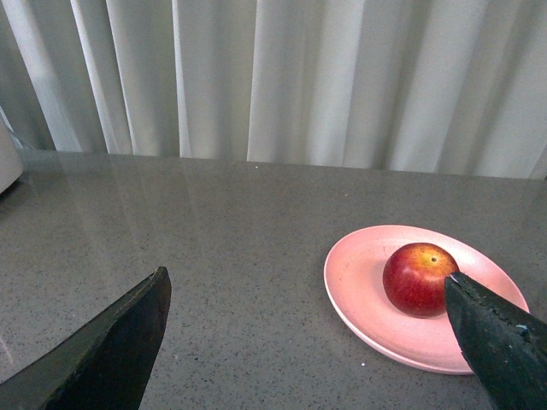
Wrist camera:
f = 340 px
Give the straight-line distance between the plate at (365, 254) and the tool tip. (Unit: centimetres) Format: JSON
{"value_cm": 39.2}
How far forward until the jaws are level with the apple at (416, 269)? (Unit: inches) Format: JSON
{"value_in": 7.8}
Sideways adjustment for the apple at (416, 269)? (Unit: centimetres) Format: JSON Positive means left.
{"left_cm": -14.1}
